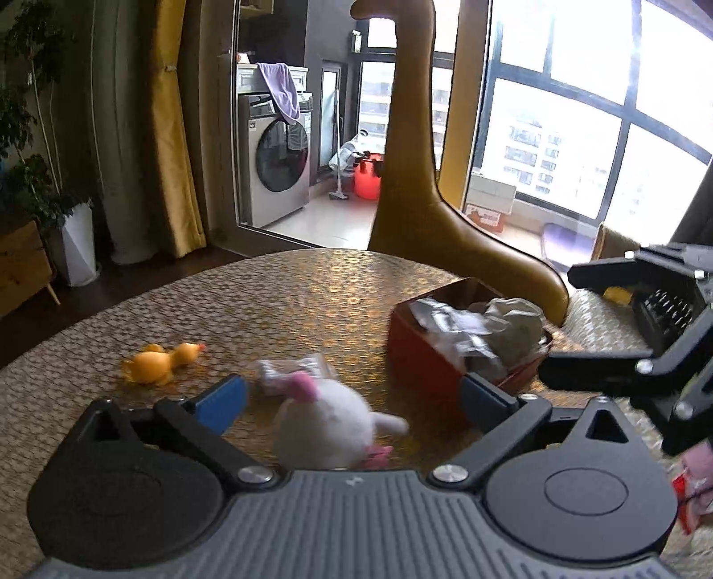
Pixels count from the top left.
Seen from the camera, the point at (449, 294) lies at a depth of 501 mm.
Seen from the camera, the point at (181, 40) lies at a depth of 1016 mm.
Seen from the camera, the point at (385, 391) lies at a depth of 399 mm.
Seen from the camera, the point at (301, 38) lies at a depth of 1658 mm.
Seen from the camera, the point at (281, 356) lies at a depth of 437 mm.
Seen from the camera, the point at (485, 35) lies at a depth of 718 mm.
